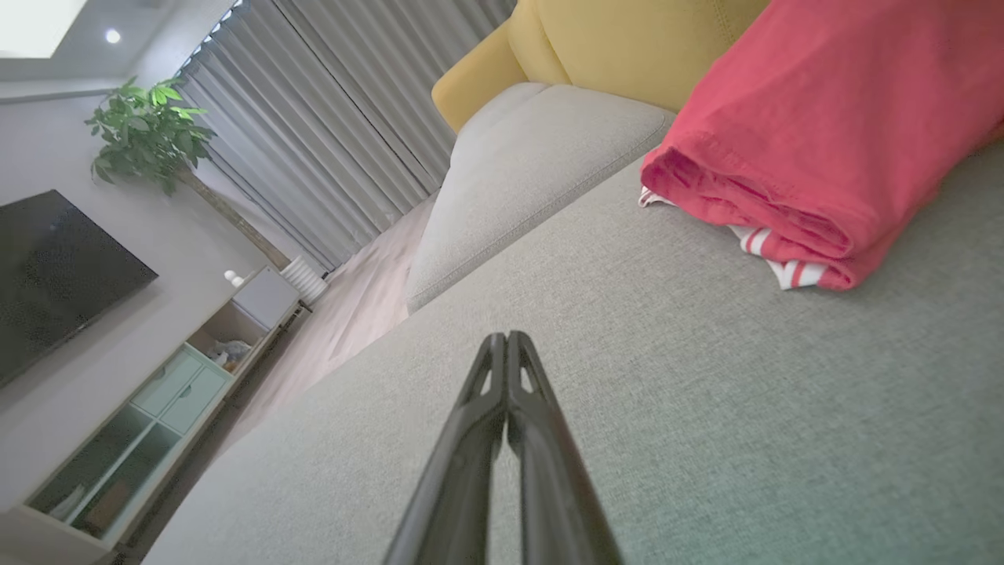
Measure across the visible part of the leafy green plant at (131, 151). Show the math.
Physical span: about 72.0 cm
Edge pixels: (102, 179), (180, 105)
Span in the image = sqrt((180 - 102)^2 + (179 - 105)^2) = 108 px
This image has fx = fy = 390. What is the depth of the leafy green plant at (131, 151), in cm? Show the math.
Distance from the camera = focal length * physical span / span in the image = 390 * 72.0 / 108 = 260.0 cm
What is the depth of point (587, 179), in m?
0.561
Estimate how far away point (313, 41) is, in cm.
299.4
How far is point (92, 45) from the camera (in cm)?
247.9
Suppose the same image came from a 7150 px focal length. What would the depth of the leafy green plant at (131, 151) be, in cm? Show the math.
Distance from the camera = focal length * physical span / span in the image = 7150 * 72.0 / 108 = 4766.7 cm
